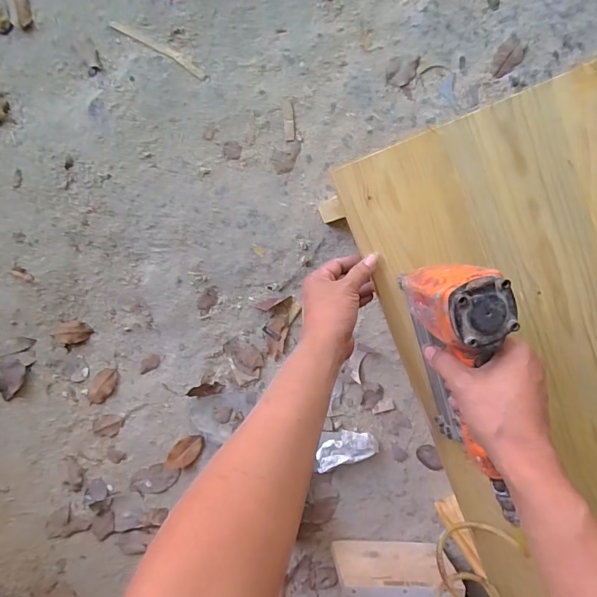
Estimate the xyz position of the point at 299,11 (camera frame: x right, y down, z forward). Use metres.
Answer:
(0.002, -0.562, 0.829)

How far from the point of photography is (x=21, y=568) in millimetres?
940

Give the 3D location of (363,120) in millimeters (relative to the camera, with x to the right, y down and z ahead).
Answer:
(133, -364, 867)

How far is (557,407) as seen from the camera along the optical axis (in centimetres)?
53.7

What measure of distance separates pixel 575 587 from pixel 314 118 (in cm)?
81.9

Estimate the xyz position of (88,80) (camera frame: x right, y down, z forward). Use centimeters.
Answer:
(-40.5, -42.1, 81.6)

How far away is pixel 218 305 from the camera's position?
2.951ft

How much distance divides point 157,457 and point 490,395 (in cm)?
81.1

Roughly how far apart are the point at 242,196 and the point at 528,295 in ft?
1.858

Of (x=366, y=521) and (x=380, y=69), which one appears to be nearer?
(x=380, y=69)

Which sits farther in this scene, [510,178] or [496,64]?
[496,64]

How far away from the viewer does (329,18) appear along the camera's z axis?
2.751 ft

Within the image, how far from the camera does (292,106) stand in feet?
2.802

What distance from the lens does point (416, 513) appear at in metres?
0.999

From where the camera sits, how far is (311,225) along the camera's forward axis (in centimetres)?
88.6

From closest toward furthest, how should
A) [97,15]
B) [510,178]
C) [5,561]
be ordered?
[510,178], [97,15], [5,561]

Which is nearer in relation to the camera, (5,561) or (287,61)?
(287,61)

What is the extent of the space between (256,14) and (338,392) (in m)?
0.796

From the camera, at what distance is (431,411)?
20.33 inches

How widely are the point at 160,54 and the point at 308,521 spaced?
1.027 meters

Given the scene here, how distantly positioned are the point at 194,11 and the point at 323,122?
0.325 m

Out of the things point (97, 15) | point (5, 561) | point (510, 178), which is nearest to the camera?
point (510, 178)

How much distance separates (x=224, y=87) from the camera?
0.837 meters
